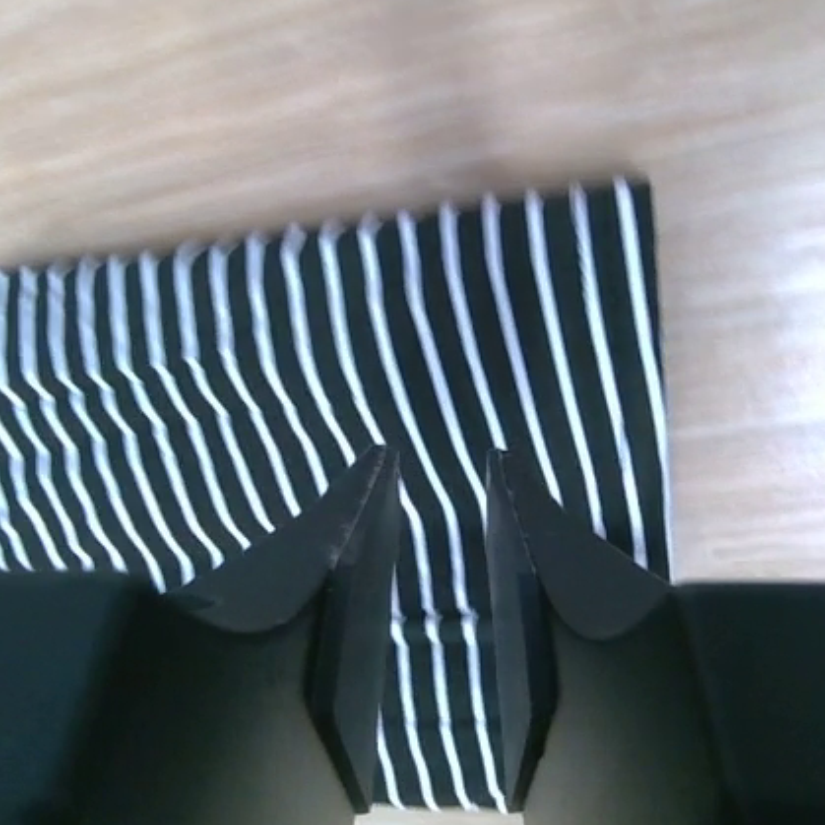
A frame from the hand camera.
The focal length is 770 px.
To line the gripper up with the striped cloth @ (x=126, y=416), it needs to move 0.091 m left.
